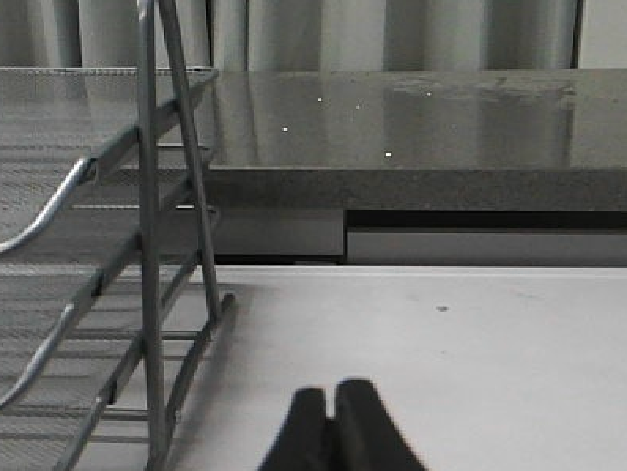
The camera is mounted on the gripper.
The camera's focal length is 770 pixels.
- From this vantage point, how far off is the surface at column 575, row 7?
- 1203 millimetres
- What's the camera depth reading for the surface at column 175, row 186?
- 506 millimetres
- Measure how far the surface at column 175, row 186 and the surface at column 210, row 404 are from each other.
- 143 millimetres
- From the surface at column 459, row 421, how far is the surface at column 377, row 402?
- 401 millimetres
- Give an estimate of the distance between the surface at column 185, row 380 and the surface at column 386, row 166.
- 287 millimetres
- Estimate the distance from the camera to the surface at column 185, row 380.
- 495 millimetres
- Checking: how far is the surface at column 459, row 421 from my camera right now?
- 483 millimetres
